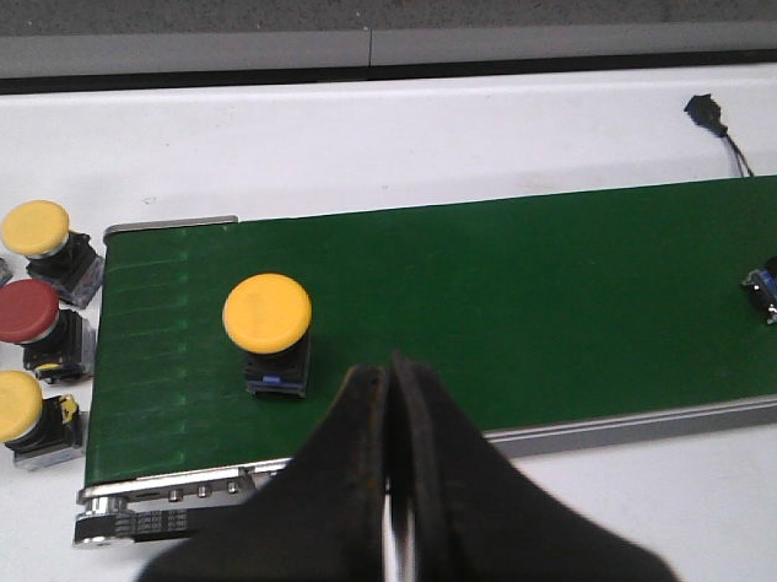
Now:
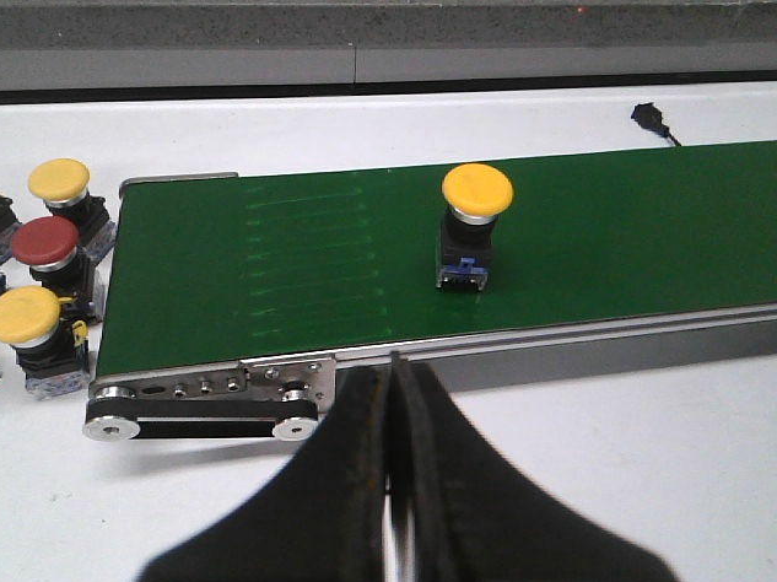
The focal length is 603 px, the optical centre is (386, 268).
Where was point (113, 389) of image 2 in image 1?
[103, 501]
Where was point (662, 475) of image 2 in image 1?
[691, 564]
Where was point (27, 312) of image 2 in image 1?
[8, 407]
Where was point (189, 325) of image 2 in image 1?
[184, 421]
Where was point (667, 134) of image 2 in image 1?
[723, 134]
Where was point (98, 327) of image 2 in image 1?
[90, 384]
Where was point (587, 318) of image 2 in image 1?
[626, 411]
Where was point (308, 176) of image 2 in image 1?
[316, 218]
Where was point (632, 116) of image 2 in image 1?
[686, 108]
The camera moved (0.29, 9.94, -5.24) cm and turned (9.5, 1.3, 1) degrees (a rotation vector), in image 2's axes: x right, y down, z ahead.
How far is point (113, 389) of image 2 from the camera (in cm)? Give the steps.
Same point in image 1: (103, 501)
Lens distortion: small
With the camera's turn undone = (103, 501) rotated by (-9.5, -1.3, -1) degrees = (66, 634)
Disparity in y = 634 − 389 = 245 px
Pixels from centre = 634 − 268 = 366 px
Depth = (focal length × move down − pixels from centre × move ahead) / disparity = (603 × 9.94 − 366 × (-5.24)) / 245 = (5993.82 − (-1917.84)) / 245 = 7911.66 / 245 = 32.3 cm
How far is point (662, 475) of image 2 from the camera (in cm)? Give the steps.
Same point in image 1: (691, 564)
Lens distortion: small
With the camera's turn undone = (691, 564) rotated by (-9.5, -1.3, -1) degrees = (711, 690)
Disparity in y = 690 − 475 = 215 px
Pixels from centre = 690 − 268 = 422 px
Depth = (focal length × move down − pixels from centre × move ahead) / disparity = (603 × 9.94 − 422 × (-5.24)) / 215 = (5993.82 − (-2211.28)) / 215 = 8205.1 / 215 = 38.2 cm
